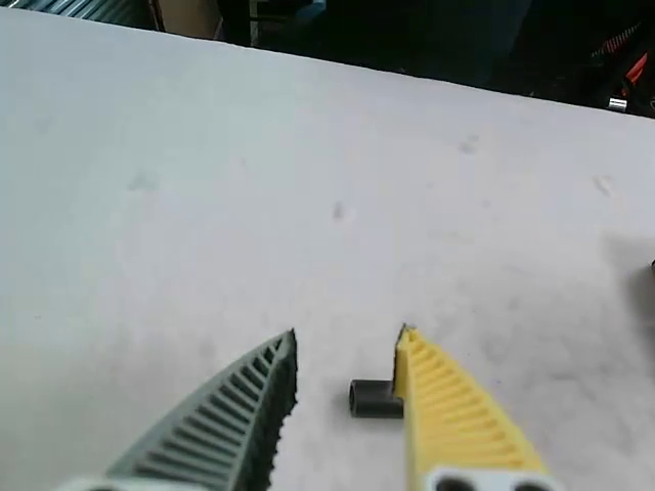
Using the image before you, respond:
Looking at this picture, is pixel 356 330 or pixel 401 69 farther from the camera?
pixel 401 69

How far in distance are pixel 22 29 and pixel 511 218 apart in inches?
16.89

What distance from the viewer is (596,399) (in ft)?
0.784

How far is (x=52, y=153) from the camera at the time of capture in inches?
11.95

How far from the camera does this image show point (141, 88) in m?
0.362

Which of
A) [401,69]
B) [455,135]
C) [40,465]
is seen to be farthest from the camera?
[401,69]

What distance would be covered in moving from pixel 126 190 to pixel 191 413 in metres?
0.235

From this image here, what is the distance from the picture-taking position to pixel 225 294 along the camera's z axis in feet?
0.827

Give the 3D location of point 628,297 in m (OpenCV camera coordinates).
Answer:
(0.185, 0.031, 0.285)

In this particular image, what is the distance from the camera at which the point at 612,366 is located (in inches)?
9.94

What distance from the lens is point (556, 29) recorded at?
0.543 metres

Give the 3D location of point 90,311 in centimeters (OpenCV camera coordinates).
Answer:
(-12.1, 3.3, 23.5)

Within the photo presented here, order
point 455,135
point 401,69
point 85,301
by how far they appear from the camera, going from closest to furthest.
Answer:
point 85,301
point 455,135
point 401,69

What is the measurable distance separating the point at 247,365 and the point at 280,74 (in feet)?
1.137

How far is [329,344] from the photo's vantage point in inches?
9.46

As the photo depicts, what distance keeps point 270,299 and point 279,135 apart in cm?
14.6

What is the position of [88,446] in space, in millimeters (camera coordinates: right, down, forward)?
(-101, 84, 196)

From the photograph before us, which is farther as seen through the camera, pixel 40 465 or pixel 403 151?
pixel 403 151

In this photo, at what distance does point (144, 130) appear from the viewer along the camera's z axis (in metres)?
0.331

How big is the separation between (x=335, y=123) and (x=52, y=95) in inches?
8.29

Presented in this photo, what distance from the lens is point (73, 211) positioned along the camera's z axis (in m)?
0.275

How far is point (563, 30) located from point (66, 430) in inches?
24.42

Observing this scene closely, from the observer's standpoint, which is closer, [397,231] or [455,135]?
[397,231]
